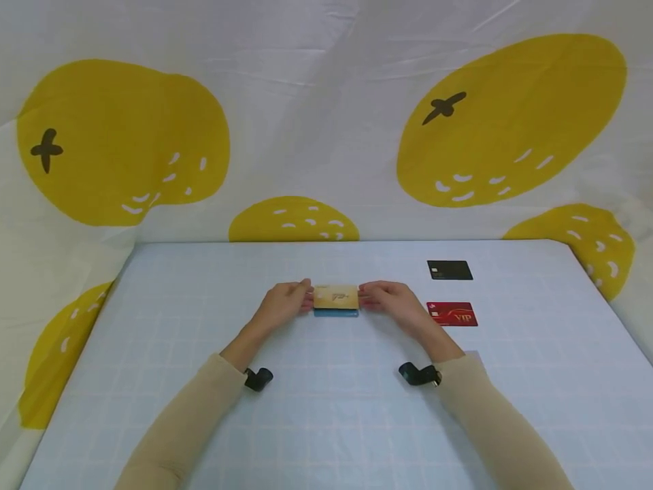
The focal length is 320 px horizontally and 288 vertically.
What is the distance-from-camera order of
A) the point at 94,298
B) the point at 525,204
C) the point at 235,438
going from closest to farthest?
the point at 235,438 → the point at 94,298 → the point at 525,204

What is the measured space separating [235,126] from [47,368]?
50.8 cm

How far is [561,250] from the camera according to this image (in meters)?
0.766

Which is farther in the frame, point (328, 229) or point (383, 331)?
point (328, 229)

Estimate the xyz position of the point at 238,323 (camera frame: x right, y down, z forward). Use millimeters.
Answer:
(-170, 168, 596)

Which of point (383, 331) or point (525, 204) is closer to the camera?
point (383, 331)

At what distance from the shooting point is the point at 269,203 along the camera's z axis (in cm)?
64.3

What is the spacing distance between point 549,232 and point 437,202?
296 millimetres

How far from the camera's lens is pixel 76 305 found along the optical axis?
1.601 ft

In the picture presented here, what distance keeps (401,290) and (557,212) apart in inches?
16.20

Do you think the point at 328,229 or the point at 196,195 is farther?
the point at 328,229

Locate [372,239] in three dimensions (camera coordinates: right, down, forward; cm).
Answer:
(10.8, -1.6, 76.7)

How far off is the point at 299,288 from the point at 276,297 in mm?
42

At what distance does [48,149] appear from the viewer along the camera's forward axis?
39.8 centimetres

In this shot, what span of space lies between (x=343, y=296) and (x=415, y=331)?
0.507 ft

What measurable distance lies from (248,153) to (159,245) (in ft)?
1.171

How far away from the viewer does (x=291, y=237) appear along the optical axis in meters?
0.746

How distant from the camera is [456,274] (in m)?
0.703

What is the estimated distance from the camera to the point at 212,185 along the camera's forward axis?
59.2 centimetres

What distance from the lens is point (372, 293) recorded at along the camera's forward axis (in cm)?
56.9

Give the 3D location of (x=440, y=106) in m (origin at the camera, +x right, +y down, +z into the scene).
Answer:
(0.169, -0.229, 0.488)

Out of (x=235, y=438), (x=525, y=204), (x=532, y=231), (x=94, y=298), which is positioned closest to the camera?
(x=235, y=438)

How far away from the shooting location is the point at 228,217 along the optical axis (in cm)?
66.7
